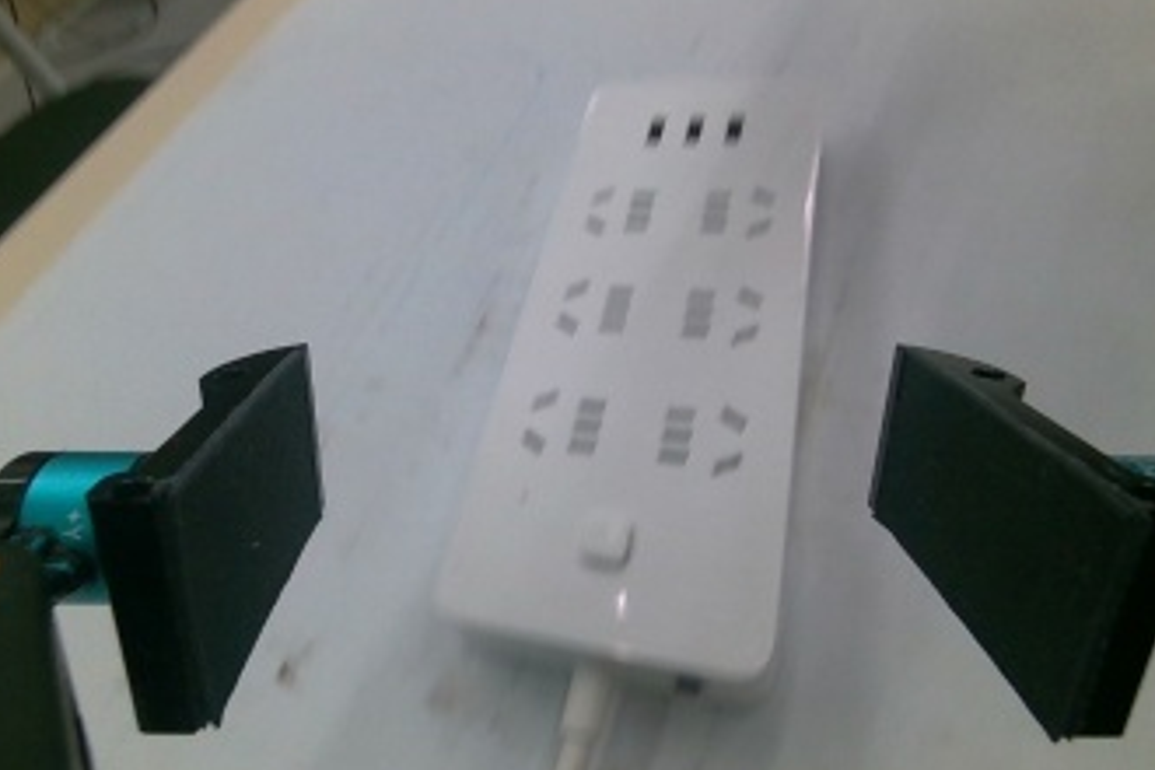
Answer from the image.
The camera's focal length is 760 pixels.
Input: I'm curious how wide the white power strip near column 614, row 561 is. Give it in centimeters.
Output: 8.9 centimeters
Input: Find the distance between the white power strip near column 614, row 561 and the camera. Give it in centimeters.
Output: 19.1 centimeters
